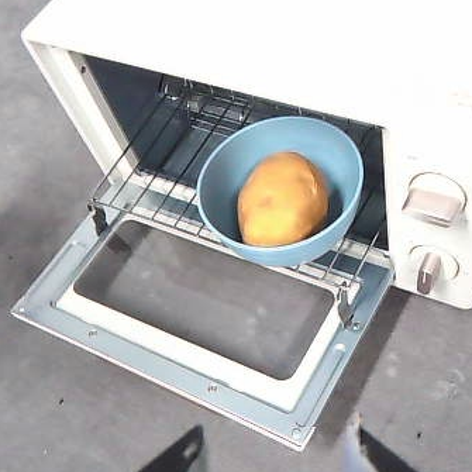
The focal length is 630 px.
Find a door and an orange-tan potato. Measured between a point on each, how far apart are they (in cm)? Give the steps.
Door: pixel (195, 314), depth ≈ 57.3 cm
Orange-tan potato: pixel (283, 199), depth ≈ 45.4 cm
Offset in the image plane ≈ 11.4 cm
Depth offset = 57.3 - 45.4 = 11.9 cm
Distance = √(offset in the image plane² + depth offset²) = √(11.4² + 11.9²) = 16.5 cm
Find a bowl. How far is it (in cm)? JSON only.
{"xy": [331, 154], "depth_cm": 46.5}
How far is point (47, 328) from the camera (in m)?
0.560
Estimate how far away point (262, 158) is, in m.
0.493
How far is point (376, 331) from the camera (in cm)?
53.2
